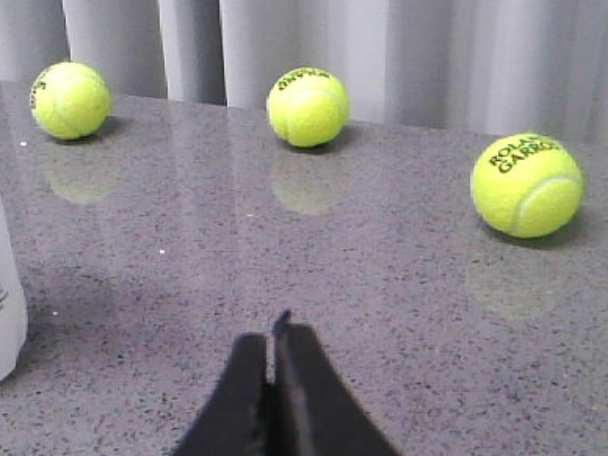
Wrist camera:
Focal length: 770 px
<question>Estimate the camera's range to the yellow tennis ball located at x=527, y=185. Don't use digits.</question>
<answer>Forty-seven centimetres</answer>
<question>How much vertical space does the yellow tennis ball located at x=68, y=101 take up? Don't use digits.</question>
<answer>Six centimetres</answer>
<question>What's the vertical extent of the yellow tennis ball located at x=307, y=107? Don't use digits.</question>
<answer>Six centimetres</answer>
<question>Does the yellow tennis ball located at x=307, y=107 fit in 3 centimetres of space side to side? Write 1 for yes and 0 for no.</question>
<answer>0</answer>
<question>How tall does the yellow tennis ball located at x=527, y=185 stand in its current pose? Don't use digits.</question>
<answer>Six centimetres</answer>
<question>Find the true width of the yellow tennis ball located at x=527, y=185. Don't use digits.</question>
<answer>Six centimetres</answer>
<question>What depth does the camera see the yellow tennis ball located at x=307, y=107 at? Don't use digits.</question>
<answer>Sixty-one centimetres</answer>
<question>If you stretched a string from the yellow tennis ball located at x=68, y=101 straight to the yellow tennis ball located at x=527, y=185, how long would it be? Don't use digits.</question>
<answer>Thirty-eight centimetres</answer>
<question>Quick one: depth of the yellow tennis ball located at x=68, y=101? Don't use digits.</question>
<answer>Sixty-five centimetres</answer>
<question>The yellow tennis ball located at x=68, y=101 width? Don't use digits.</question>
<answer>Six centimetres</answer>
